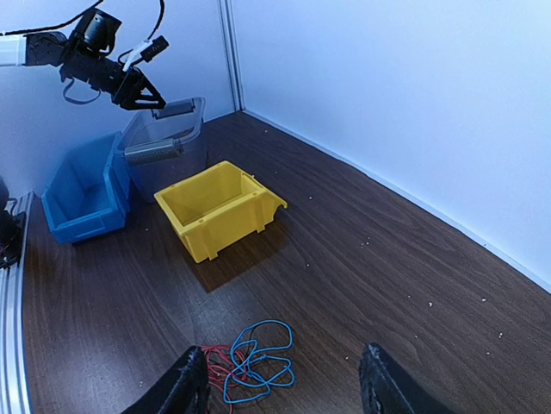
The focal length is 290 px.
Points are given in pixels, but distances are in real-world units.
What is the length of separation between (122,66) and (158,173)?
0.692ft

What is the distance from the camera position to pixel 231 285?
1.290 feet

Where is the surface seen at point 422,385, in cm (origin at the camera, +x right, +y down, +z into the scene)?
(16.0, 20.2, 25.7)

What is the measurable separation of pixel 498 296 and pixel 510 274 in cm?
5.6

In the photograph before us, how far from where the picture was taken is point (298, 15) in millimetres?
559

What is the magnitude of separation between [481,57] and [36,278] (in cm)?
82.5

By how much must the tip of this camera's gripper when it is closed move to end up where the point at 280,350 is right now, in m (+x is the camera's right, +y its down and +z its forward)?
(-0.001, 0.115, 0.222)

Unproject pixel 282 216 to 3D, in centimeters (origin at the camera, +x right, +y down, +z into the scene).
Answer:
(0.5, 1.8, 49.8)

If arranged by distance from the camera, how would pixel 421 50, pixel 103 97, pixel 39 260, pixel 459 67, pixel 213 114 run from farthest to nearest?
pixel 213 114 → pixel 103 97 → pixel 39 260 → pixel 421 50 → pixel 459 67

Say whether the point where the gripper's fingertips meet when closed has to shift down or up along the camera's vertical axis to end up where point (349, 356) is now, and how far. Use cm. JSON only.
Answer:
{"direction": "down", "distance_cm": 12.0}

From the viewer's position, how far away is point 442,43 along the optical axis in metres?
0.349

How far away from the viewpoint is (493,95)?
0.320 metres

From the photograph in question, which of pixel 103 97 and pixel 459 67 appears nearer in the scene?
pixel 459 67

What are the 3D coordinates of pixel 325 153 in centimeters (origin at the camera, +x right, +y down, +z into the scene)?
(10.4, -11.5, 64.7)

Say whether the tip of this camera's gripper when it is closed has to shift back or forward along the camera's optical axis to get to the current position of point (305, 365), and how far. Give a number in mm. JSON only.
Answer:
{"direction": "forward", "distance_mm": 205}

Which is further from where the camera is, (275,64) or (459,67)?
(275,64)

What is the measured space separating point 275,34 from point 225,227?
52.3cm

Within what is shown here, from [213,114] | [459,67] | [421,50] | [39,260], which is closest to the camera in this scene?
[459,67]

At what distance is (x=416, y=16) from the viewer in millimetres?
359

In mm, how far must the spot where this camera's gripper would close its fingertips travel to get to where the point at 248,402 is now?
237

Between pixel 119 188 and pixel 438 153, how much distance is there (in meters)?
0.585

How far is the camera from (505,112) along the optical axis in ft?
1.033

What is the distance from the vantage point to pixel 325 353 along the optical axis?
306 mm

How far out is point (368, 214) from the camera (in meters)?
0.485

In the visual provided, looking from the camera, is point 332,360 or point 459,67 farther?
point 459,67

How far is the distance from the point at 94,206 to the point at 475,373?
2.425 ft

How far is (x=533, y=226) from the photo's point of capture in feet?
1.099
